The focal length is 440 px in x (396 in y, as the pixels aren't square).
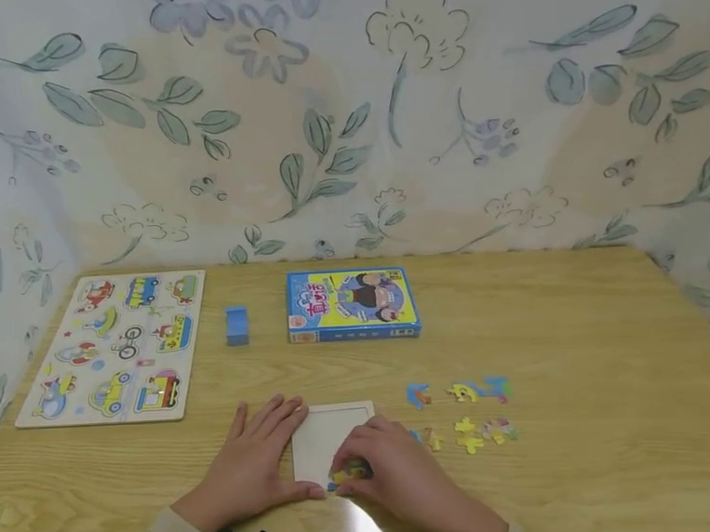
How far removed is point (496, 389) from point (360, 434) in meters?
0.216

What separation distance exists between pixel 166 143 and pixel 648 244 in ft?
2.648

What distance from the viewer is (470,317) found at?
69.9 centimetres

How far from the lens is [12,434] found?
0.506 meters

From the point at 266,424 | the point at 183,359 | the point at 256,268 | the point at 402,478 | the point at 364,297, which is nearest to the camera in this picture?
the point at 402,478

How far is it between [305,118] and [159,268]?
40.9 centimetres

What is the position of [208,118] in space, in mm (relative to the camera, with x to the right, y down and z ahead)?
(-186, -211, 539)

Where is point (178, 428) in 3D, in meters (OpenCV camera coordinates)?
(-0.224, 0.232, 0.530)

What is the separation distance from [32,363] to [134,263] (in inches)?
9.36

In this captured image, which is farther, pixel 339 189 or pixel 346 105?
pixel 339 189

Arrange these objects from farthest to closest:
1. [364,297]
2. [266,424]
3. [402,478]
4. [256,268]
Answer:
[256,268] > [364,297] > [266,424] > [402,478]

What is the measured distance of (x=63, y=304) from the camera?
2.173 ft

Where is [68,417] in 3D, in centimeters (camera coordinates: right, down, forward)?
(-37.5, 22.3, 52.5)

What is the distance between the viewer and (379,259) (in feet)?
2.610

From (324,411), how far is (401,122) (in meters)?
0.426

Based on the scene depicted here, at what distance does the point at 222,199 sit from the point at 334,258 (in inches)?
9.36

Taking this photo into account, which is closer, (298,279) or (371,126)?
(371,126)

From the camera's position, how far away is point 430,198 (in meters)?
0.697

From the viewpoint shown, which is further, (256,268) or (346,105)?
(256,268)

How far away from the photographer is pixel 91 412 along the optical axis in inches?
20.95

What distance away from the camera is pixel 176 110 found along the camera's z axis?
522 millimetres

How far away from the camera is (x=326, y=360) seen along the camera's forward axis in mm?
625

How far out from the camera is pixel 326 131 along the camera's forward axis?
1.908 ft
